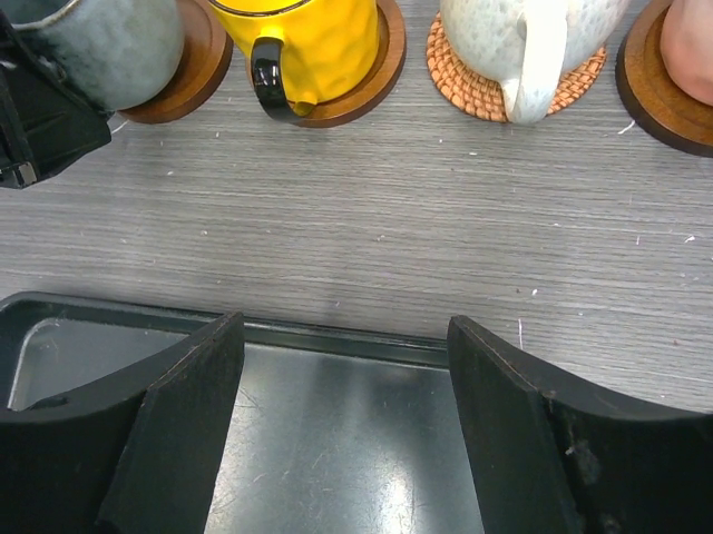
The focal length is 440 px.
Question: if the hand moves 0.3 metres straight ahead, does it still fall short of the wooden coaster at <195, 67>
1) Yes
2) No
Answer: 2

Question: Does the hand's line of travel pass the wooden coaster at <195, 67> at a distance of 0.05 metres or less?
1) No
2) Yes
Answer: 1

